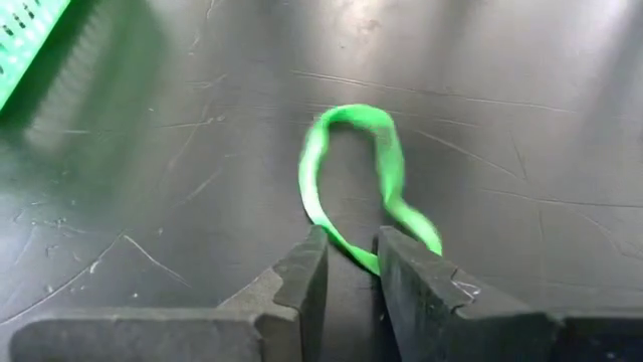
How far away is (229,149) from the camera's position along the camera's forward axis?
110mm

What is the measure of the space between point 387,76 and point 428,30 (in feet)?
0.106

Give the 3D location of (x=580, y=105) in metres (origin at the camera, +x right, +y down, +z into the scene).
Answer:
(0.100, -0.031, 0.125)

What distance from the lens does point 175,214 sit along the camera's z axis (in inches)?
3.97

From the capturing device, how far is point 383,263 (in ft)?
0.320

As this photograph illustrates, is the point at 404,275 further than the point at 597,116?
No

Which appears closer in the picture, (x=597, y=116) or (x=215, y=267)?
(x=215, y=267)

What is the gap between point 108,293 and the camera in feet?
0.302

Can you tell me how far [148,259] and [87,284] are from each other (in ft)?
0.057

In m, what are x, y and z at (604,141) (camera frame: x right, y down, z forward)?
(0.104, -0.016, 0.119)

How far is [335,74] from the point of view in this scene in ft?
0.415

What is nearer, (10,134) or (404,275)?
(404,275)

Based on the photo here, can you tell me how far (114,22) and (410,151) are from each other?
13.1cm

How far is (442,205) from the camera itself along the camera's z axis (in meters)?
0.107

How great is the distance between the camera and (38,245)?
0.315 ft

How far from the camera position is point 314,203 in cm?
10.1

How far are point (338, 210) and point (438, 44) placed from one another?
0.085 metres

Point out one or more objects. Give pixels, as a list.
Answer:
- thin green rubber band (351,181)
